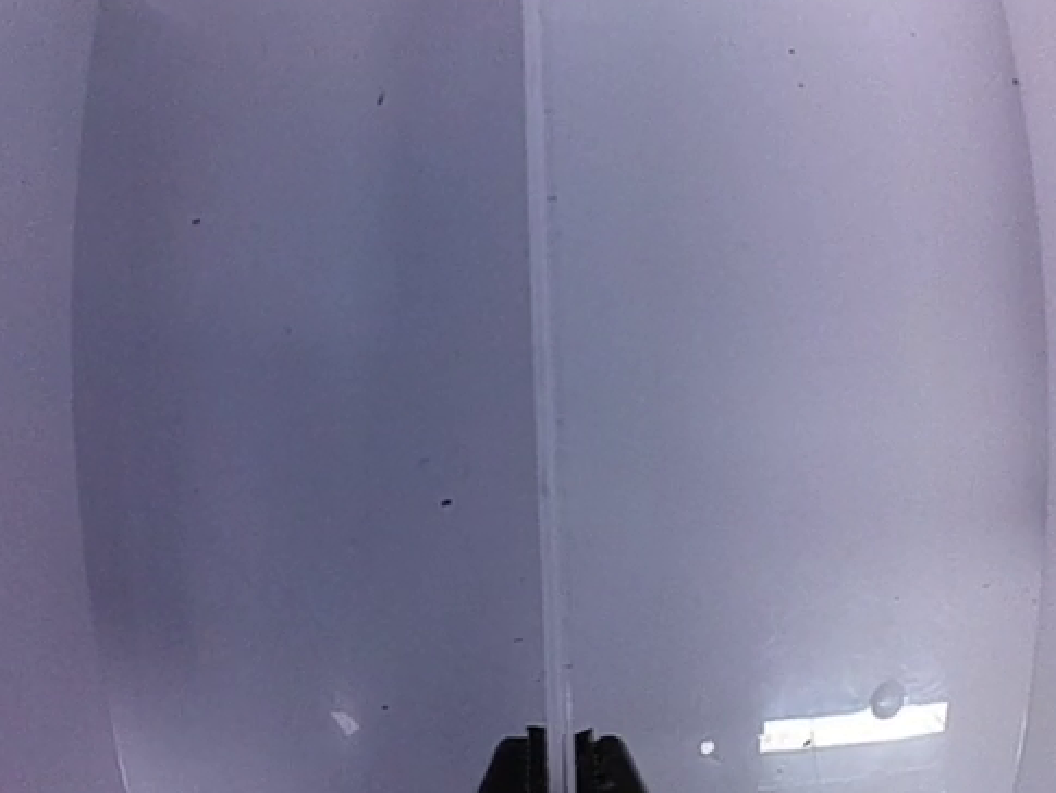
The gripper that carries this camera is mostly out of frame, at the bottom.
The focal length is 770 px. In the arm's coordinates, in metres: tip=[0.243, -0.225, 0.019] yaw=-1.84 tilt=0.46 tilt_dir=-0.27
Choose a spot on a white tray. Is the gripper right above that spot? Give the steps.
White tray: at (362, 438)
Spot straight below the gripper: (559, 727)
Gap right in the picture ≈ -0.027 m
Gap up in the picture ≈ 0.044 m
Picture right, in the arm's axes = (cos(yaw), sin(yaw)) = (cos(-1.84), sin(-1.84)) = (-0.266, -0.964)
Picture up, in the arm's axes = (-sin(yaw), cos(yaw)) = (0.964, -0.266)
Move = gap right × picture right + gap up × picture up = -0.027 × (-0.266, -0.964) + 0.044 × (0.964, -0.266) = (0.050, 0.014) m
Target = tip + move = (0.243, -0.225) + (0.050, 0.014) = (0.293, -0.211) m
Length of the move = √(0.050² + 0.014²) = 0.052 m
Lined up (within 0.02 m)? 0.052 ≥ 0.02, so no
